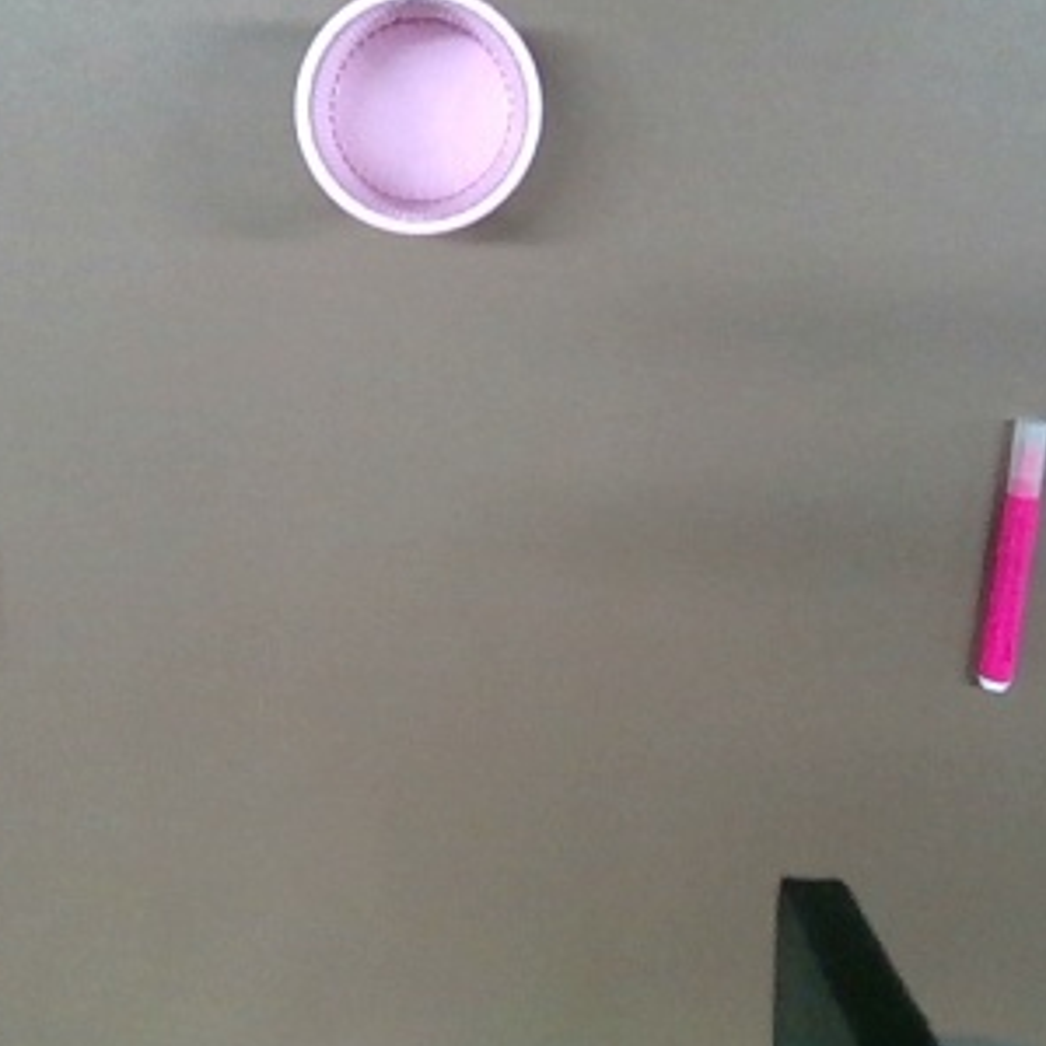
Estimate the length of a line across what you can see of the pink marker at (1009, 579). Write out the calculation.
True span ≈ 13.0 cm
Opposite edges: (992, 691), (1035, 422)
Span in pixels = √((1035 − 992)² + (691 − 422)²) = 272 px
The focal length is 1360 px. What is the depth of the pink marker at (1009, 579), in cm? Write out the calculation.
Distance = focal length × true span / span in pixels = 1360 × 13.0 / 272 = 65.0 cm
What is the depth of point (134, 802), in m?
0.665
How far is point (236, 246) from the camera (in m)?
0.601
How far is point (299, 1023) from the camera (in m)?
0.695
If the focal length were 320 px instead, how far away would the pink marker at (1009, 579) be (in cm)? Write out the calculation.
Distance = focal length × true span / span in pixels = 320 × 13.0 / 272 = 15.3 cm
